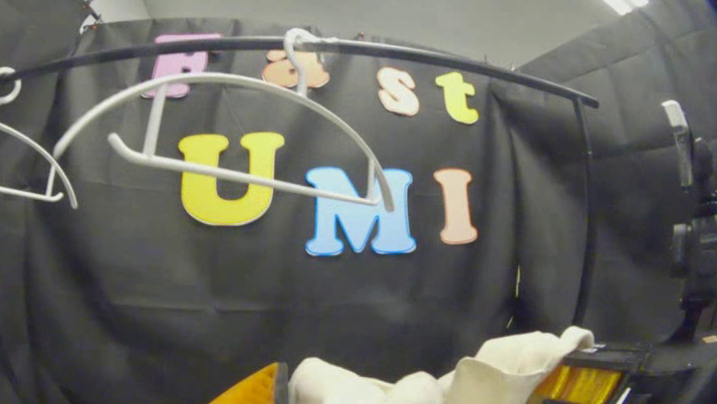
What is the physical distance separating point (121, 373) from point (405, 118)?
1399mm

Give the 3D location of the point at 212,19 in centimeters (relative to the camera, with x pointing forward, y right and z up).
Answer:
(110.6, -59.8, 93.6)

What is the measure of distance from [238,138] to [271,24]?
66.7 cm

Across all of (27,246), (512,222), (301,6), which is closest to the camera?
(27,246)

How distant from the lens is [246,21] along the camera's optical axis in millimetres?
1148

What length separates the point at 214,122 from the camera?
991 millimetres

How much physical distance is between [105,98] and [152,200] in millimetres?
507

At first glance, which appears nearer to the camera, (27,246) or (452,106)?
(27,246)

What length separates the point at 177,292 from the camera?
799 millimetres

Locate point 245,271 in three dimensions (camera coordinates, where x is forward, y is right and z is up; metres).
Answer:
(0.897, -0.332, -0.240)

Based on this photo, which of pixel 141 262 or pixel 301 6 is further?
pixel 301 6

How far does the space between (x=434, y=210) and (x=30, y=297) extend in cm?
140.0

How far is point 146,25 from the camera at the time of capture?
3.235 ft

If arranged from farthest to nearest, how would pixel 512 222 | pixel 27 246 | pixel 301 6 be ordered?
pixel 301 6 → pixel 512 222 → pixel 27 246

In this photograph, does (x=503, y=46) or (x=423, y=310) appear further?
(x=503, y=46)

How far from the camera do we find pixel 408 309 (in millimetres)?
1003

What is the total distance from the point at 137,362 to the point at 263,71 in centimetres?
125.0

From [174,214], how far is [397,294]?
76.7 cm

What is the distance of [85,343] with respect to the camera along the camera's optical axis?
24.55 inches

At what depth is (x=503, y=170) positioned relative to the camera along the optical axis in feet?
3.668

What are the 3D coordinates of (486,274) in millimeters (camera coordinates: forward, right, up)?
(1025, 451, -276)

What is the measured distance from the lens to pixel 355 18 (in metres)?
2.309

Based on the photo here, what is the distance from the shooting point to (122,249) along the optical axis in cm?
75.9
